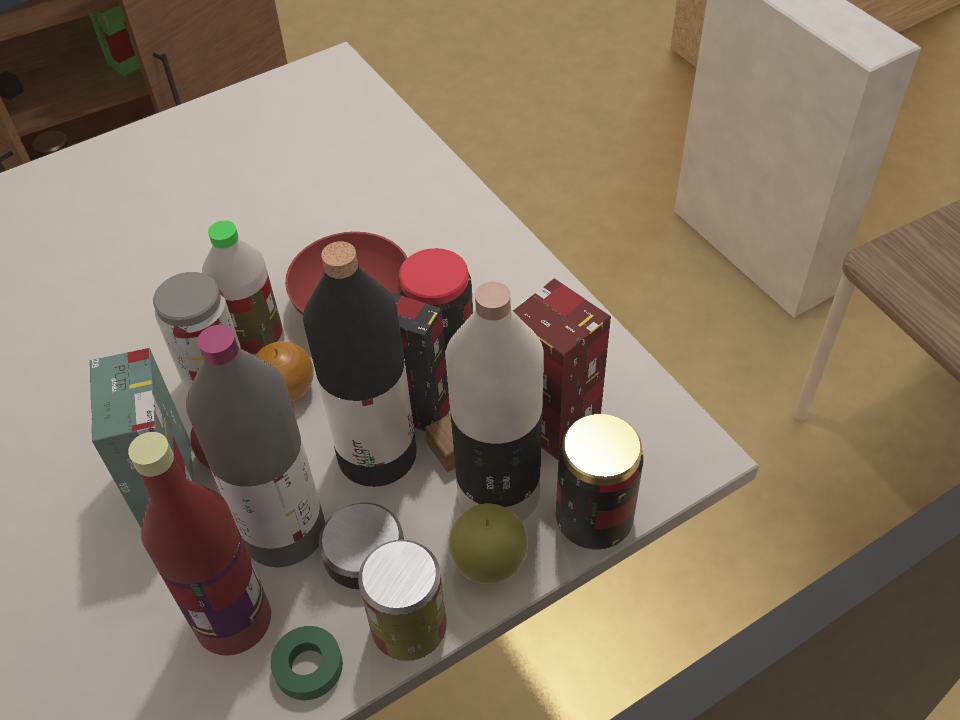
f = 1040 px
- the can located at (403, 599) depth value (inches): 36.1
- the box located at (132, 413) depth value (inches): 38.9
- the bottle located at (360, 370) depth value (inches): 38.0
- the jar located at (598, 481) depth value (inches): 38.0
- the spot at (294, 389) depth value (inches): 45.6
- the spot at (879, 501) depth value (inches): 80.6
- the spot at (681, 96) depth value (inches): 113.0
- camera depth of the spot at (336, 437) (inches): 42.2
